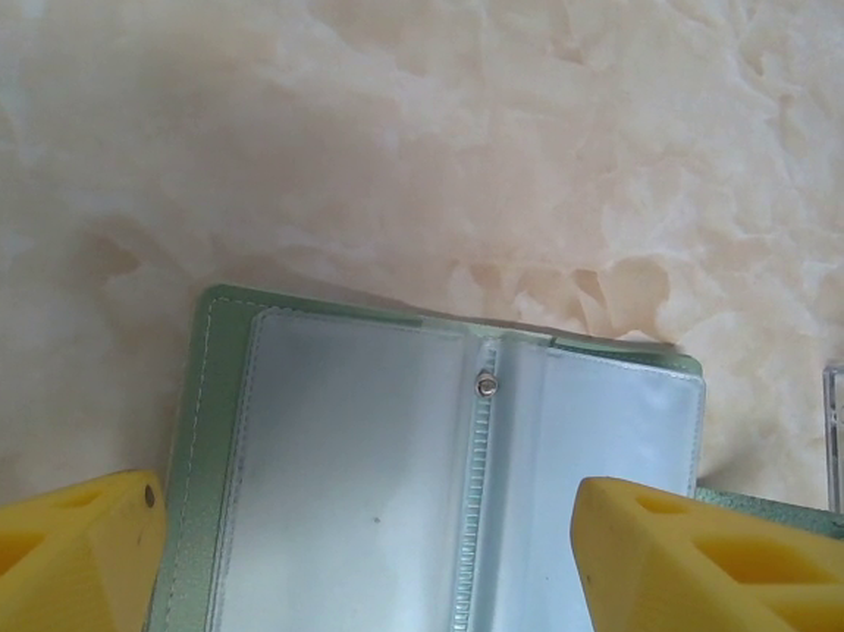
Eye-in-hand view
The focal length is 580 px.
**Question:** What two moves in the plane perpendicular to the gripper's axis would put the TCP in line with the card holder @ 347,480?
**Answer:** 0.5 centimeters left, 3.0 centimeters down

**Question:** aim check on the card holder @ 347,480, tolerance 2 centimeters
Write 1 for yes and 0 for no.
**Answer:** 0

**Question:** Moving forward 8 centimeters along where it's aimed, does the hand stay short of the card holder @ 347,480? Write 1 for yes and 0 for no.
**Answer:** 0

